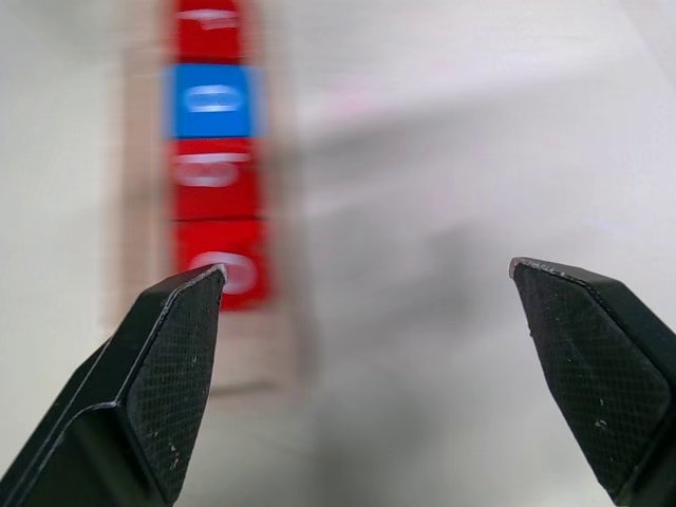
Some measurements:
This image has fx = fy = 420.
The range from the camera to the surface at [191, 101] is 15.6cm.
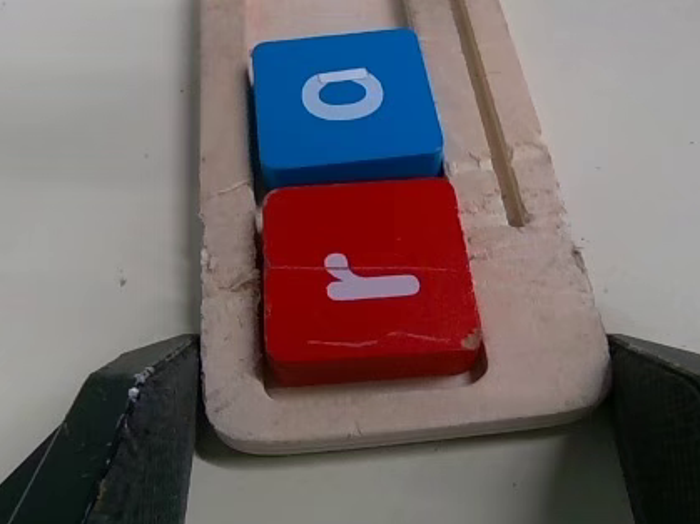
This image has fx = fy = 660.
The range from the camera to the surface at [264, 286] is 9.4cm.
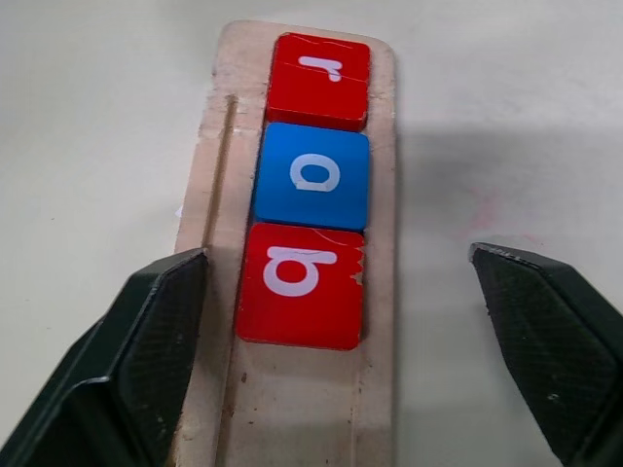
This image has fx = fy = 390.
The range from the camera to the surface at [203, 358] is 9.6cm.
